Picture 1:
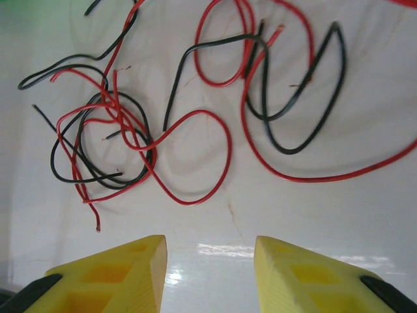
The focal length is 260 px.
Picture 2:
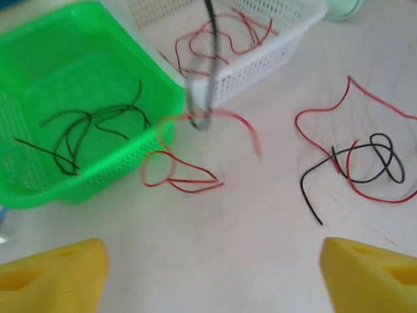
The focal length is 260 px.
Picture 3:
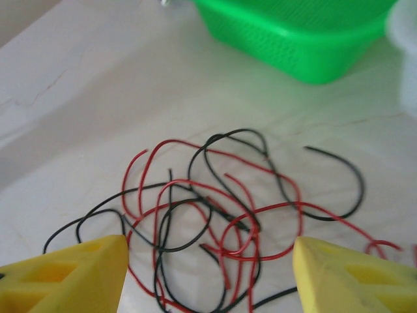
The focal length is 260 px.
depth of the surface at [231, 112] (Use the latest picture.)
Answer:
~300 millimeters.
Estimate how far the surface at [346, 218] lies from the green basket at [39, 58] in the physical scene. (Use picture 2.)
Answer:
~599 millimeters.
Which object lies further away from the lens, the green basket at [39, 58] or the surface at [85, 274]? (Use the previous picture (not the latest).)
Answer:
The green basket at [39, 58].
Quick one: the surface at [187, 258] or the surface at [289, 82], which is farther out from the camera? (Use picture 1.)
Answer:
The surface at [187, 258].
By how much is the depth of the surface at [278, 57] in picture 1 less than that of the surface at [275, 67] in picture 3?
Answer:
129 millimeters.
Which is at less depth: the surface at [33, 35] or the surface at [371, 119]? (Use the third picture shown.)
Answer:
The surface at [371, 119].
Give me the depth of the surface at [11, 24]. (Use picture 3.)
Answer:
~539 millimeters.
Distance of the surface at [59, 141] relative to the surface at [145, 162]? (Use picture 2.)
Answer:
~166 millimeters.
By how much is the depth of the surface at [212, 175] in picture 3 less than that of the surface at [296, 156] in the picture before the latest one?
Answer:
105 millimeters.
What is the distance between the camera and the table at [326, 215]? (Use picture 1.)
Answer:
~165 millimeters.
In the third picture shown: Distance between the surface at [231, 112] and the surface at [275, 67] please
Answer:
~76 millimeters.
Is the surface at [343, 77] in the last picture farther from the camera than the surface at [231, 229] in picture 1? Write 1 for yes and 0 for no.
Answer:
1
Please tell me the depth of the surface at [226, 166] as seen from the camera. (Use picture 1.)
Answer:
~195 millimeters.
